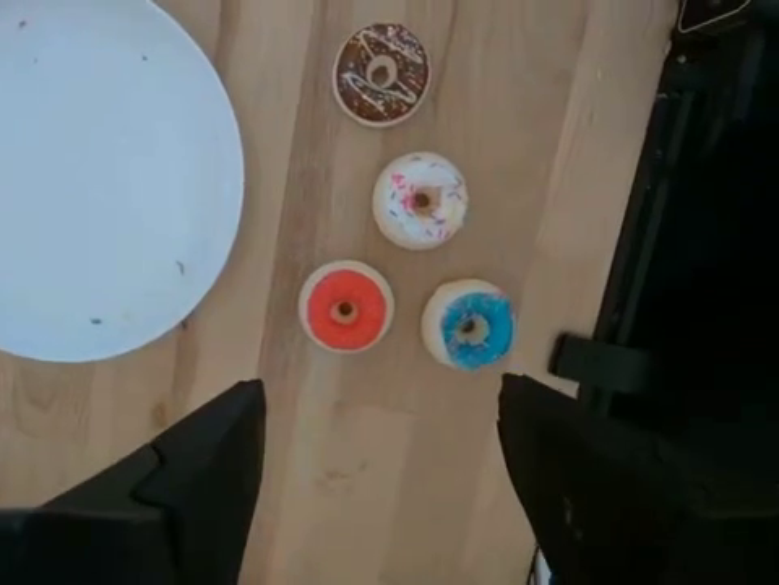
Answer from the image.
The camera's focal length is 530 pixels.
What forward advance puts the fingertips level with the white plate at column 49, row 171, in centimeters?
18.8 centimeters
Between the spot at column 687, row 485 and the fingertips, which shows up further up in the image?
the fingertips
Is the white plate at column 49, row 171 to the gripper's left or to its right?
left
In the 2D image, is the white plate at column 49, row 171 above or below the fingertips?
above
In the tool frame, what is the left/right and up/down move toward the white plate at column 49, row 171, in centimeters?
left by 16.0 centimeters, up by 2.4 centimeters
